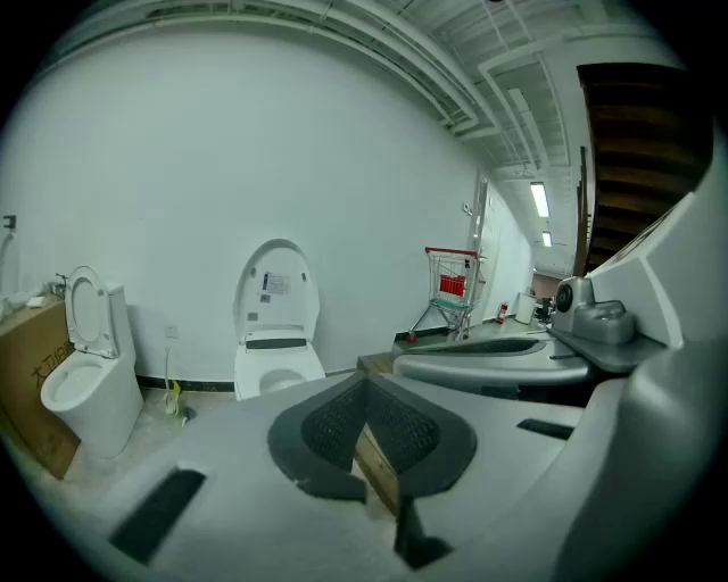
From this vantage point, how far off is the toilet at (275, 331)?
81.6 cm
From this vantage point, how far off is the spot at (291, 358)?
76.5 cm
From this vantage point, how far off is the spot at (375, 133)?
99.9 cm
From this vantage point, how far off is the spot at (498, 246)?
236.5 cm
